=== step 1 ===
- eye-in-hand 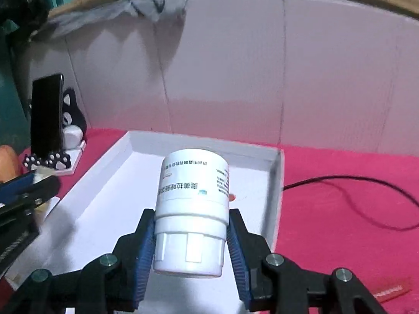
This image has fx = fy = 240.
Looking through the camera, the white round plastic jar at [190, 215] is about 10.0 cm away.
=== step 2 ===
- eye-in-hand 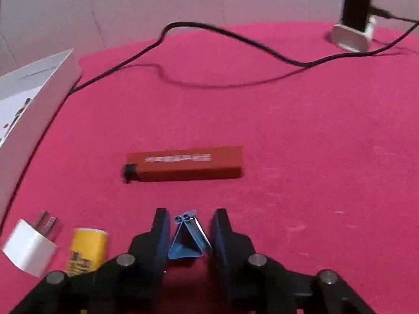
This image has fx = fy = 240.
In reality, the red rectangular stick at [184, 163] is 2.0 cm wide.
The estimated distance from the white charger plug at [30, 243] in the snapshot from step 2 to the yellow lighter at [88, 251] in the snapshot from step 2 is 3.8 cm.
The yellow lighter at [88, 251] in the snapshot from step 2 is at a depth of 11.7 cm.
